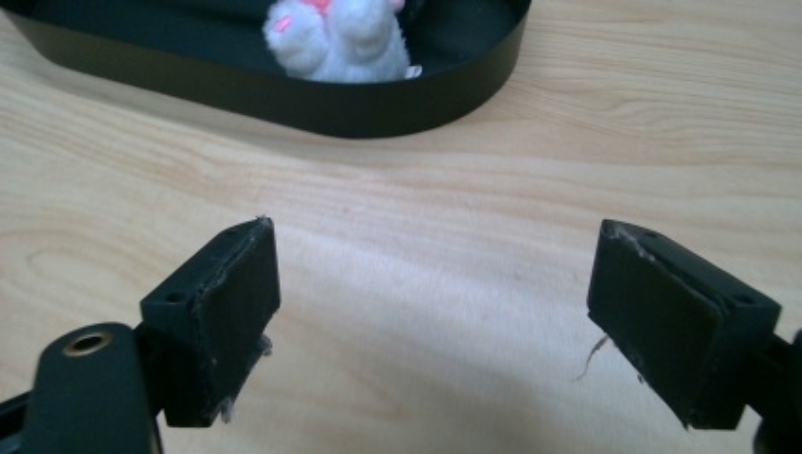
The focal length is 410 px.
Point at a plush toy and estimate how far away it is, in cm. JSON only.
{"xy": [335, 40], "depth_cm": 15.2}
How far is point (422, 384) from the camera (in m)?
0.126
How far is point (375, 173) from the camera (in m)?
0.171
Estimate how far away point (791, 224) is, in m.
0.151
